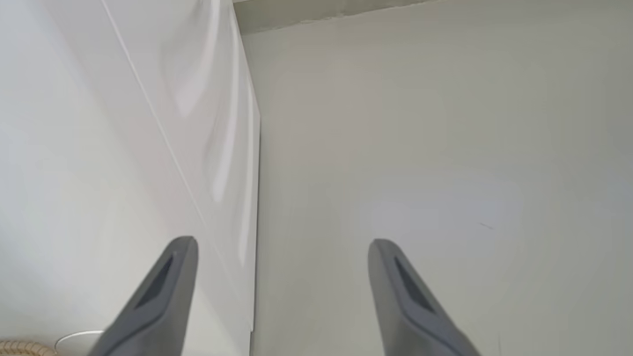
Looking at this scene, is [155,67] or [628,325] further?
[628,325]

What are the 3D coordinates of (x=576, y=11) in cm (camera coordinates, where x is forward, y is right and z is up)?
(80.6, 45.0, 29.0)

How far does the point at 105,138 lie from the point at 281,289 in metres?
0.331

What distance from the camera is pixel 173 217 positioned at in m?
0.253

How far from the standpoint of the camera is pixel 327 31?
88.3 cm

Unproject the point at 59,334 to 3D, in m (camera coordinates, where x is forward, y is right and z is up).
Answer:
(0.326, -0.206, -0.126)

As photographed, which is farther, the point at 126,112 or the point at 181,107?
the point at 181,107

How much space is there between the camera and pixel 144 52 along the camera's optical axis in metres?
0.233

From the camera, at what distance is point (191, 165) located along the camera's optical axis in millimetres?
293

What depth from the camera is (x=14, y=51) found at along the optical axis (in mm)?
151

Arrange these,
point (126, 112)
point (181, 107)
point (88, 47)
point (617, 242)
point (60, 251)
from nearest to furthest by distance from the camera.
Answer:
point (88, 47)
point (126, 112)
point (60, 251)
point (181, 107)
point (617, 242)

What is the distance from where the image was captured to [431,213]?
53.2 centimetres

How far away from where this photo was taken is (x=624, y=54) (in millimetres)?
701

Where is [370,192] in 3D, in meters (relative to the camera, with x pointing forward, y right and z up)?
(0.565, 0.066, -0.020)

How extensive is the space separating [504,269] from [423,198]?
0.123 meters

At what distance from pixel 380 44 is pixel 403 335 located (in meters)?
0.794

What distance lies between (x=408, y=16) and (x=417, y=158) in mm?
409

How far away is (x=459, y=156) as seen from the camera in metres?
0.592

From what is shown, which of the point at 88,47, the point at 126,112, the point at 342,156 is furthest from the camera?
the point at 342,156

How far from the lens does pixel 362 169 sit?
0.598m

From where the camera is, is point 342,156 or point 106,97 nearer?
point 106,97

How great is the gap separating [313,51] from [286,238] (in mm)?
439

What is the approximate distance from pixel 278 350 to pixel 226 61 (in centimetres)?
30.6
